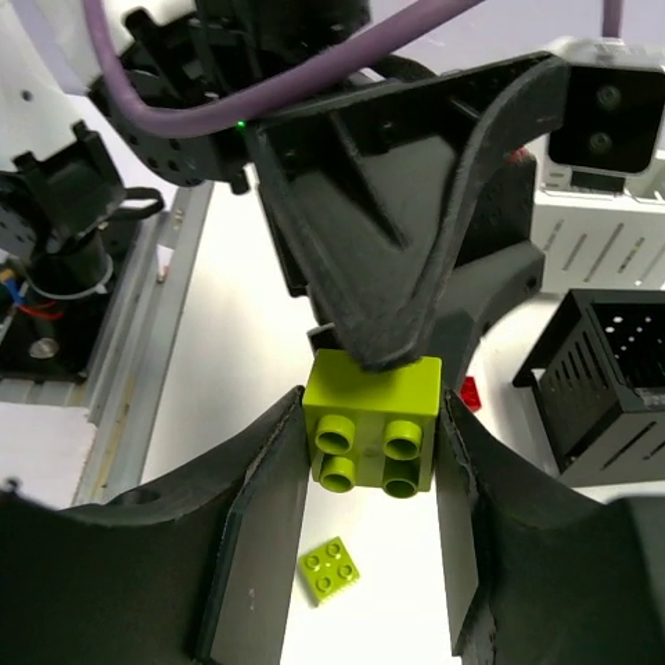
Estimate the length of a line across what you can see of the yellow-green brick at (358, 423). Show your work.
True size: about 3.0 cm
Edge pixels: (306, 419), (434, 429)
Size in pixels = sqrt((434 - 306)^2 + (429 - 419)^2) = 128 px
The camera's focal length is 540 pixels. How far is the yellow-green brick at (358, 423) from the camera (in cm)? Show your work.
Depth = focal length * true size / size in pixels = 540 * 3.0 / 128 = 12.7 cm
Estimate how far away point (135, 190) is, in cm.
49.5
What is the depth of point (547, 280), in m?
0.550
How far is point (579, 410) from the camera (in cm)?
41.3
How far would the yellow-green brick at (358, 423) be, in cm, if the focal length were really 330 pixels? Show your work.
Depth = focal length * true size / size in pixels = 330 * 3.0 / 128 = 7.7 cm
